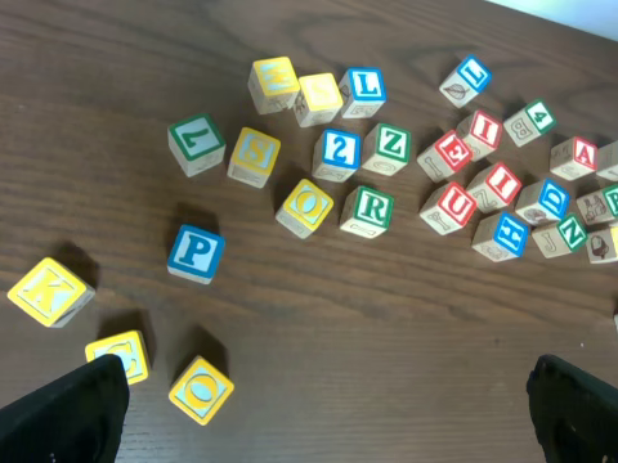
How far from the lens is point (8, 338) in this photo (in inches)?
10.36

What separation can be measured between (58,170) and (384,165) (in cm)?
24.3

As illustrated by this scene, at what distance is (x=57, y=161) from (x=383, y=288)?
25.8 cm

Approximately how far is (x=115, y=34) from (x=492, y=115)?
1.152 ft

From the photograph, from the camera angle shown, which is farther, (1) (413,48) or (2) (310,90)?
(1) (413,48)

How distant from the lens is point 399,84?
1.295 ft

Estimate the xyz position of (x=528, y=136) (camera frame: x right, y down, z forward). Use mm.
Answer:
(217, -93, 403)

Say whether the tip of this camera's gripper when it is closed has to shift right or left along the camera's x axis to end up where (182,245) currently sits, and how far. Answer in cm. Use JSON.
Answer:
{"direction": "left", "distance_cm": 8.5}

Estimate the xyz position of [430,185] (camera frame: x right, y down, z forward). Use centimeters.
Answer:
(11.1, -4.2, 37.7)

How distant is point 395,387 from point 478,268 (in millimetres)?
131

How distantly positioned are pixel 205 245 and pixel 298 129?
13.3 centimetres

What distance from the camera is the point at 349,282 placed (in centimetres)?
33.4

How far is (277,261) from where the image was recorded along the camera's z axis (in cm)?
32.2

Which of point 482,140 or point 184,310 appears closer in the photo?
point 184,310

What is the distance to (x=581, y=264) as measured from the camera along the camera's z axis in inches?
16.00

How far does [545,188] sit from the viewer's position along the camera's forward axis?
14.79 inches

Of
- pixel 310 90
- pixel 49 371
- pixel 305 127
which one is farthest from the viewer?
pixel 305 127

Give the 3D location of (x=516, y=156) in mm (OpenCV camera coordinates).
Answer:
(211, -77, 415)

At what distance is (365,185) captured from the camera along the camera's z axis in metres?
0.358

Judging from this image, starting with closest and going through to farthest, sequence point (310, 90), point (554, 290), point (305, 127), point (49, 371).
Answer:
point (49, 371) < point (310, 90) < point (305, 127) < point (554, 290)

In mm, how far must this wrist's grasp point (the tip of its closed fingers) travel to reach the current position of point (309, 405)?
228

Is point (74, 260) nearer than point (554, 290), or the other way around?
point (74, 260)

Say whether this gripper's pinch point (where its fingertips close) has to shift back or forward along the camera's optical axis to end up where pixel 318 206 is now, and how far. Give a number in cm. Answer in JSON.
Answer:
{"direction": "forward", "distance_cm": 21.3}

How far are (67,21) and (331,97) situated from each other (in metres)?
0.207

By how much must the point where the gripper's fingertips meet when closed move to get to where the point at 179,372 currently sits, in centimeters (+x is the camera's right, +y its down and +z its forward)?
(-9.0, 6.2, 19.0)

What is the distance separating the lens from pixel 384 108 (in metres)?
0.382

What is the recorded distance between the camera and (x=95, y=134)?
12.06 inches
